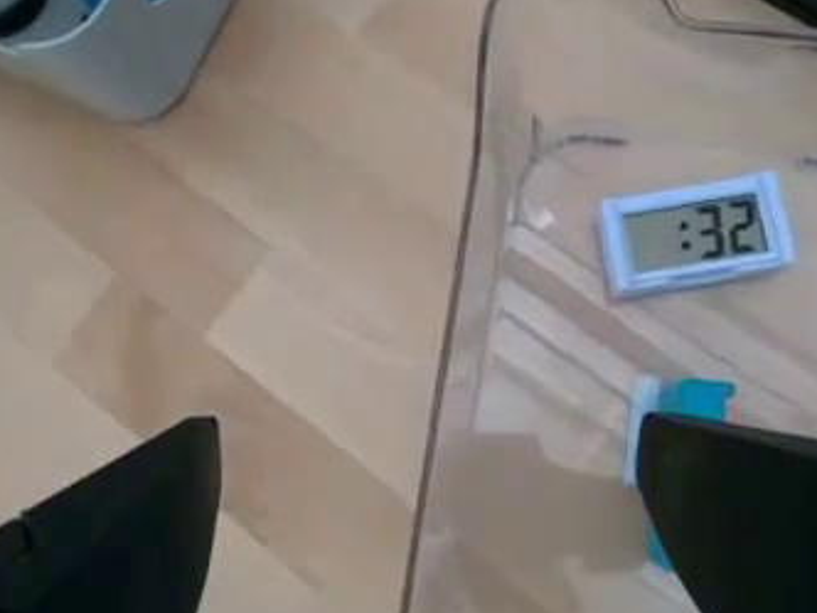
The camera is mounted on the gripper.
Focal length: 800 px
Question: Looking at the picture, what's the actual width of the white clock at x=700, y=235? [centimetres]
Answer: Roughly 4 cm.

